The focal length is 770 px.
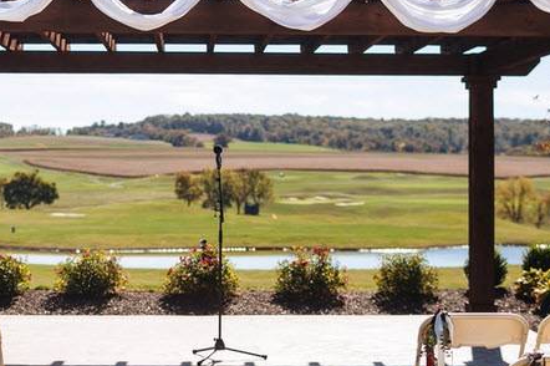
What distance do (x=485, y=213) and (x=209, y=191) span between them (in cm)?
1278

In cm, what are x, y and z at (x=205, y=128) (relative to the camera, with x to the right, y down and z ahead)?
(-304, -238, 3345)

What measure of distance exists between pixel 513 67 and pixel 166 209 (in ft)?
61.6

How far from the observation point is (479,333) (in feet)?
14.6

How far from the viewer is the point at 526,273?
39.0ft

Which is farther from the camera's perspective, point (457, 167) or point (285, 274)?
point (457, 167)

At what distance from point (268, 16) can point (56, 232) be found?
1632cm

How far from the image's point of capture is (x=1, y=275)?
10.9 meters

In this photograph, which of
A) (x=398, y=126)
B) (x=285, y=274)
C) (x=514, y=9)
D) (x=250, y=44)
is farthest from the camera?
(x=398, y=126)

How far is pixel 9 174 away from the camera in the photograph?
22.8 metres

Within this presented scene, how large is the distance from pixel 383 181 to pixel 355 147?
2.46 metres

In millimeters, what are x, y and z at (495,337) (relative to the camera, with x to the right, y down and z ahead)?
(1236, 868, 4484)

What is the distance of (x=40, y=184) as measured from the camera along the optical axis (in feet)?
74.8

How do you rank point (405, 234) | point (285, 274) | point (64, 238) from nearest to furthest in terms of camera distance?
point (285, 274)
point (64, 238)
point (405, 234)

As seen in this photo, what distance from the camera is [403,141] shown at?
36.1 metres

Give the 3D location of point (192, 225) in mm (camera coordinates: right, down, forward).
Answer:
(-2551, 1309, 23537)

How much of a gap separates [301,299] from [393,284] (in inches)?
53.2

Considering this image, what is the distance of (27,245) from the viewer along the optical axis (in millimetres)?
18795

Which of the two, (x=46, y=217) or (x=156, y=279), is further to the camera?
(x=46, y=217)

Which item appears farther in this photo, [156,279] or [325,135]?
[325,135]

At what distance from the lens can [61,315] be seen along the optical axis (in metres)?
10.0

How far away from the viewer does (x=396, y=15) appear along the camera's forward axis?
20.6ft

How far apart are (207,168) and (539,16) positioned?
52.5ft
